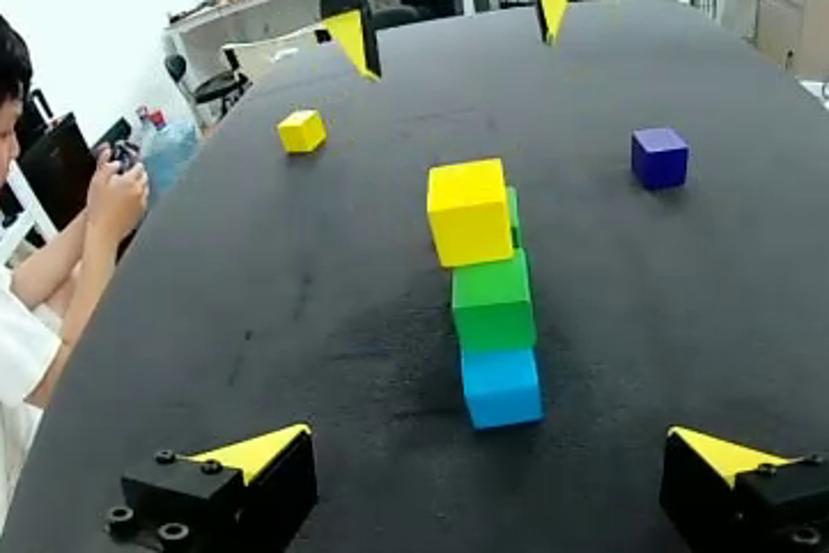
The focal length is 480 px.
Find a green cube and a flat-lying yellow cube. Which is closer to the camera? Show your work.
Green cube: at (492, 306), depth ≈ 18.3 cm
Flat-lying yellow cube: at (304, 131), depth ≈ 41.5 cm
Comparison: 18.3 < 41.5
Closer: green cube
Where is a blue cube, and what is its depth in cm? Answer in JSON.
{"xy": [660, 154], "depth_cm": 29.7}
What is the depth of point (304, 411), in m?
0.224
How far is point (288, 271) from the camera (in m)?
0.306
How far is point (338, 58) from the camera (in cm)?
64.7
